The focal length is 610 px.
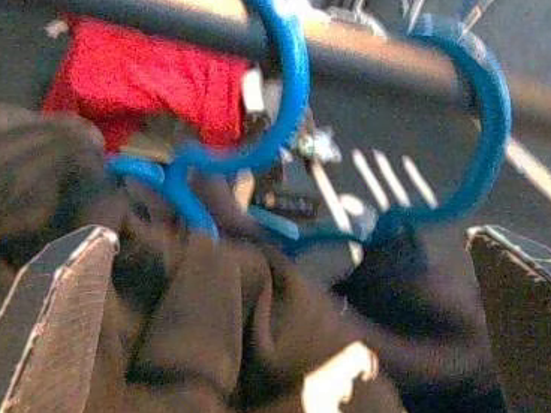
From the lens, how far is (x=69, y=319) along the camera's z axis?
87 mm

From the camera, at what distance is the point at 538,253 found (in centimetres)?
9.4

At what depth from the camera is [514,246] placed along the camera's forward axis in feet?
0.323

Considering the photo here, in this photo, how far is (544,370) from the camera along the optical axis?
8.7cm

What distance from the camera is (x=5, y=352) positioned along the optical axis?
7.4 centimetres

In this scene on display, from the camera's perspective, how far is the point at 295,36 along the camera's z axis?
148mm

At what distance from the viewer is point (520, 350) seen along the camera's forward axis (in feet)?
0.308

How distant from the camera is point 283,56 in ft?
0.490

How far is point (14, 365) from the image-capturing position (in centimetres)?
7.2
